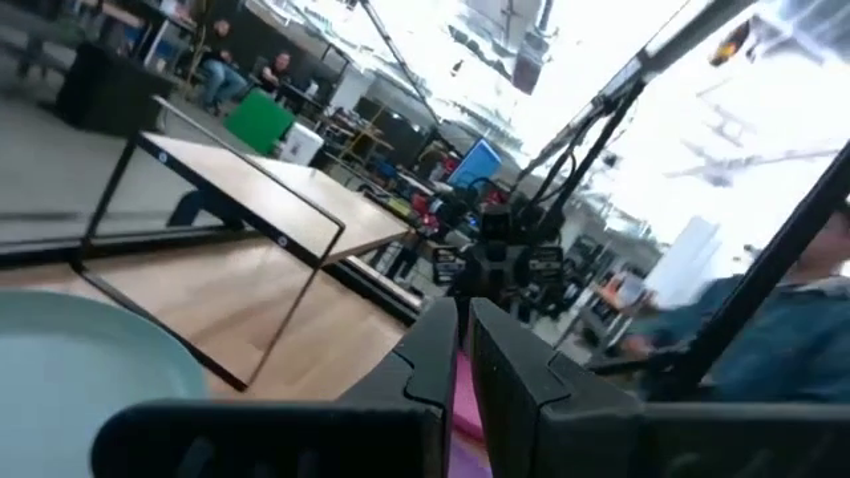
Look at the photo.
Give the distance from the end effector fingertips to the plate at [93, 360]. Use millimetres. About 341 millimeters.
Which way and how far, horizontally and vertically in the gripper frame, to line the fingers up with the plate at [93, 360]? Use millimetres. 261 millimeters to the left, 136 millimeters down.
